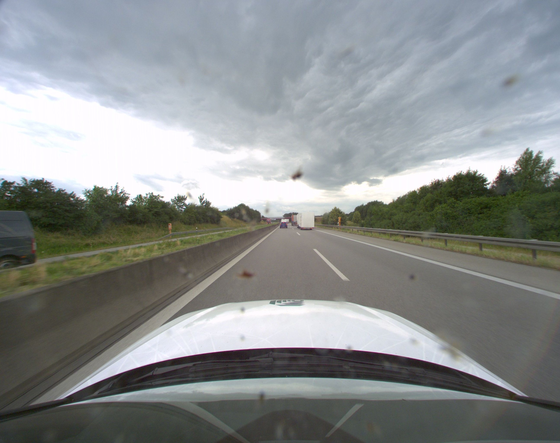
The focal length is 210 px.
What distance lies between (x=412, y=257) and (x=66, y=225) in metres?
15.6

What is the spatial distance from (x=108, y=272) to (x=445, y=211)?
138 feet

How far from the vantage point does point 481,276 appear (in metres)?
5.51

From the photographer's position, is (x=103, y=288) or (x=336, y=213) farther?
(x=336, y=213)

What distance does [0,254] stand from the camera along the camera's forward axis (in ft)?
24.7

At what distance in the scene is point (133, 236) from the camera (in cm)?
2671

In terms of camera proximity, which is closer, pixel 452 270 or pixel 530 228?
pixel 452 270

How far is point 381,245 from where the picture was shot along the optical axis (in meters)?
12.9

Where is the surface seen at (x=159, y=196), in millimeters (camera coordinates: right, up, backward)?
(-21672, 4086, -36379)

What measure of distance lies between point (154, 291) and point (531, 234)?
35.0 meters

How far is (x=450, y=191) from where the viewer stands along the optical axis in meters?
42.6

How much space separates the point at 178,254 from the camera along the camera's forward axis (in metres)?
5.14

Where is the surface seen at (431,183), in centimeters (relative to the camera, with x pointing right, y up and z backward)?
(3785, 919, -5353)

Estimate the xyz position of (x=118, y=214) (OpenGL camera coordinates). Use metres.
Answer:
(-22.13, 0.76, -27.97)

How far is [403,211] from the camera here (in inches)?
2022

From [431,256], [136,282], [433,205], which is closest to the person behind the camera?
[136,282]

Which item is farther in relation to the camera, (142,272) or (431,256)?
(431,256)

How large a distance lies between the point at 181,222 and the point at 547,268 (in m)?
48.8

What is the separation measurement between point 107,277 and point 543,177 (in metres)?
52.5

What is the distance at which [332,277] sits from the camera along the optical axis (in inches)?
222

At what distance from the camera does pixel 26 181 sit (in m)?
19.6

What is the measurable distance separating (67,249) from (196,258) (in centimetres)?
883

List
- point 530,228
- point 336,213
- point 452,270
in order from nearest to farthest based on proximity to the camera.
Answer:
1. point 452,270
2. point 530,228
3. point 336,213
